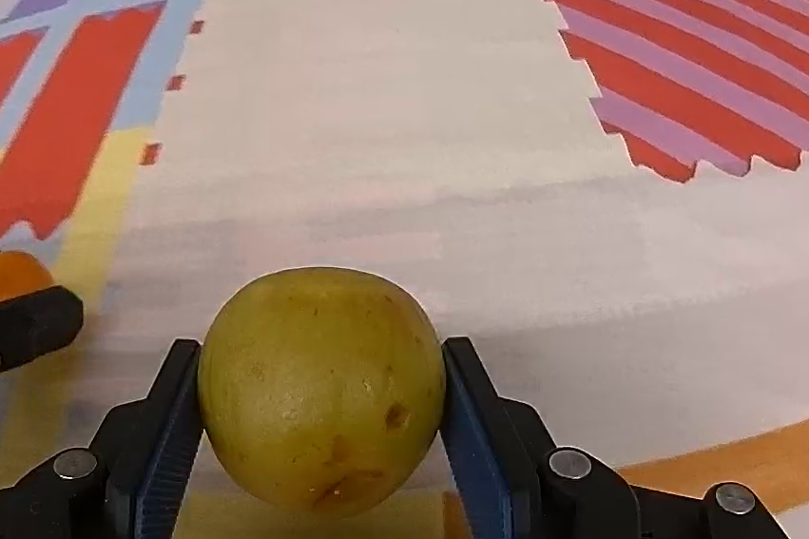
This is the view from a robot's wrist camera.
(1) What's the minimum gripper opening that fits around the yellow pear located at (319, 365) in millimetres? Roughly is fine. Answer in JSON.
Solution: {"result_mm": 42}
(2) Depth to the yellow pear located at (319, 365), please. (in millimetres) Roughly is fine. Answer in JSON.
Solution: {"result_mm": 89}
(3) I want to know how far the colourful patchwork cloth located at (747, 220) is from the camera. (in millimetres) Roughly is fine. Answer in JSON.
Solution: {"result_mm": 170}
